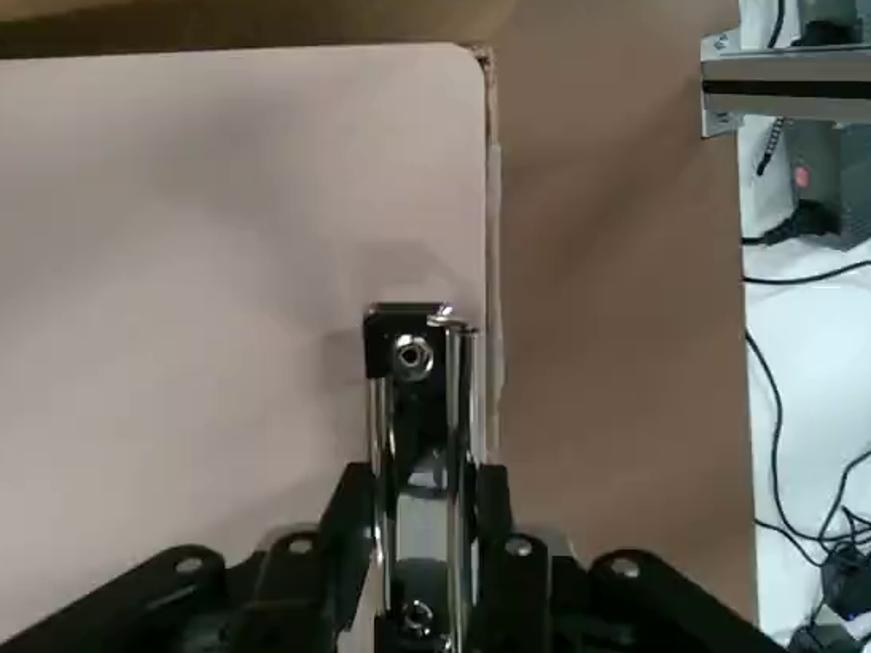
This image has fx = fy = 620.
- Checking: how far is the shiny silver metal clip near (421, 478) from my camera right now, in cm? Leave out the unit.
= 14
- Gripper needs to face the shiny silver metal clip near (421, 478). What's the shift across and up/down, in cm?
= 0 to the left and 1 up
